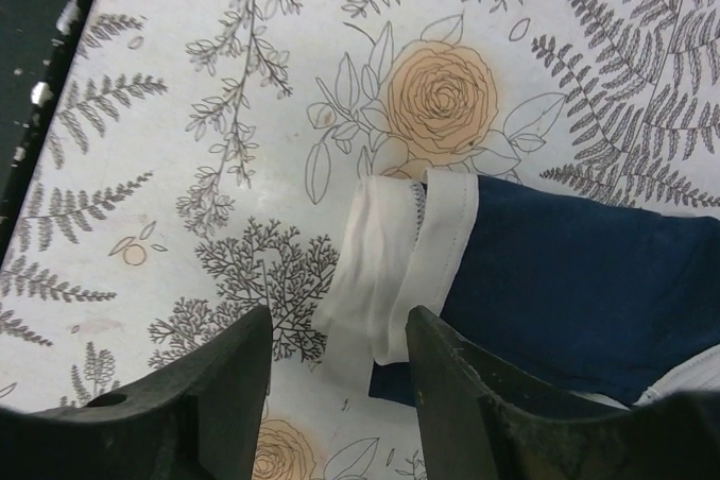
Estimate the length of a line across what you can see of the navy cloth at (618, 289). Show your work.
True size ≈ 6.3 cm
Edge pixels: (600, 392), (633, 210)
Apparent size = √((633 − 600)² + (392 − 210)²) = 185 px
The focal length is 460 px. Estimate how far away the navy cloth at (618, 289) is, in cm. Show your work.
Distance = focal length × true size ÷ apparent size = 460 × 6.3 ÷ 185 = 15.7 cm
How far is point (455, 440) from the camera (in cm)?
8.9
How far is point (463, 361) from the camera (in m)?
0.10
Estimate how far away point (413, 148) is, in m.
0.16
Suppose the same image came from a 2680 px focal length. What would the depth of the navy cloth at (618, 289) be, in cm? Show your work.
Distance = focal length × true size ÷ apparent size = 2680 × 6.3 ÷ 185 = 91.3 cm
